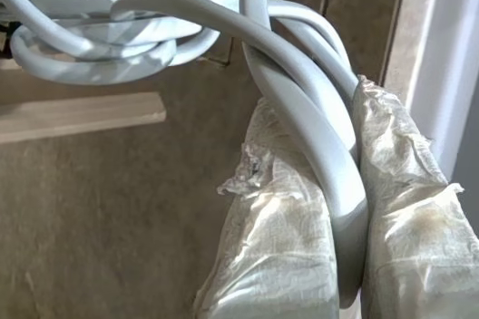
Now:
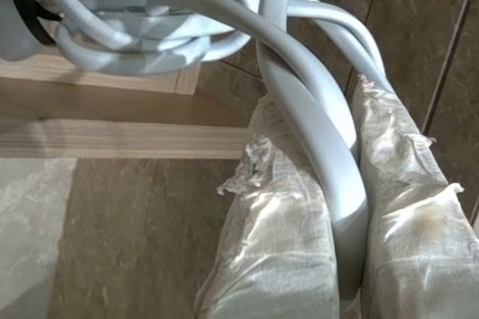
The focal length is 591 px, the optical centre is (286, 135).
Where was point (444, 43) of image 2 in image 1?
out of view
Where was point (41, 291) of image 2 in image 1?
out of view
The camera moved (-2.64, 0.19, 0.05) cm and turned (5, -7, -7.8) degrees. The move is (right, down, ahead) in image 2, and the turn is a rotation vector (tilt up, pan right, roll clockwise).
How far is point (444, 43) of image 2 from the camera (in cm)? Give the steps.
Match in image 1: out of view, so can't triangulate
Estimated depth ≈ 43.8 cm
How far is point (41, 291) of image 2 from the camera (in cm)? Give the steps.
Match in image 1: out of view, so can't triangulate
Estimated depth ≈ 89.6 cm
